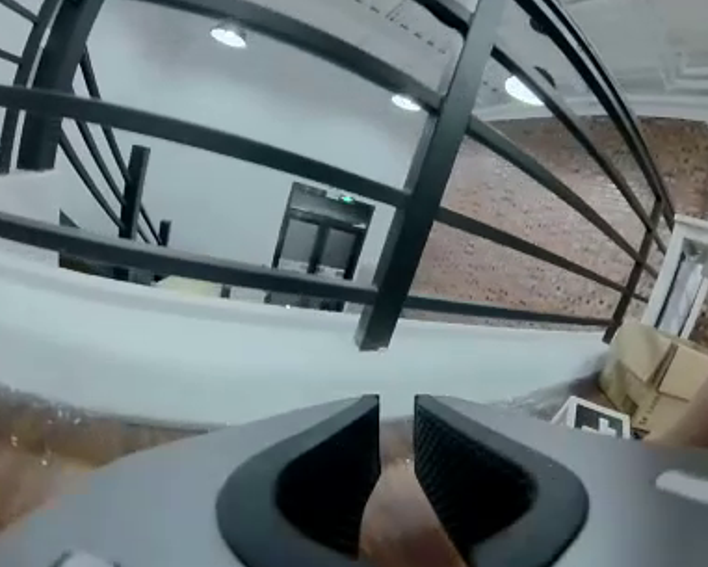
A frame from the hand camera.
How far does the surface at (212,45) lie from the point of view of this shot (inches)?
140.1 inches
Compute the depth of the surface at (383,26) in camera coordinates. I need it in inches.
117.9 inches
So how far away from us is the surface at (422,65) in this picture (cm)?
354.2 centimetres
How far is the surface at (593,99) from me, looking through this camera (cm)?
228.7 centimetres
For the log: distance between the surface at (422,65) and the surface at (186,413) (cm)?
492.1 centimetres
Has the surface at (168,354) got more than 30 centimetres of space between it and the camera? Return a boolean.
true
